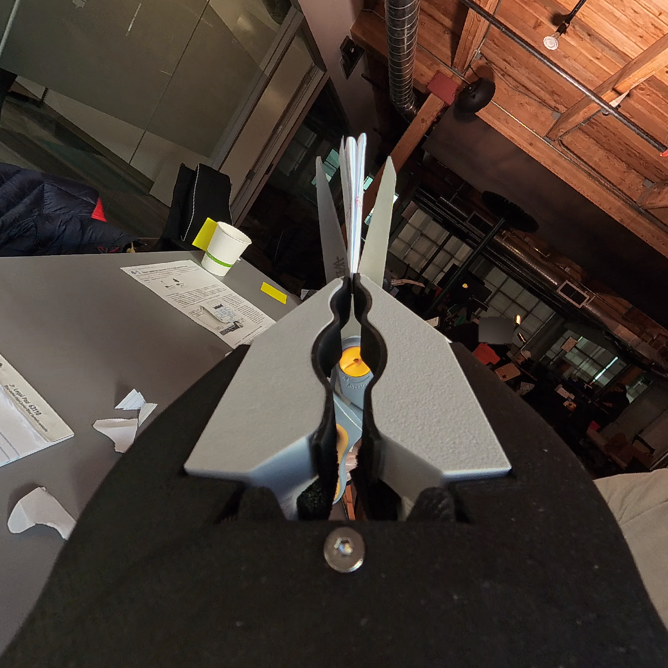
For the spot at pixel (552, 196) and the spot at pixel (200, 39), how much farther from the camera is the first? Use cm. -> 140cm
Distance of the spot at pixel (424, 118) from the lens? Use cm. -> 371cm
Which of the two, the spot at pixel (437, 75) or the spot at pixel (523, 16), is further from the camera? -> The spot at pixel (437, 75)
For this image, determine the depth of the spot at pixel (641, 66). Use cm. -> 203cm
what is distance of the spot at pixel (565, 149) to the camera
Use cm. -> 348cm
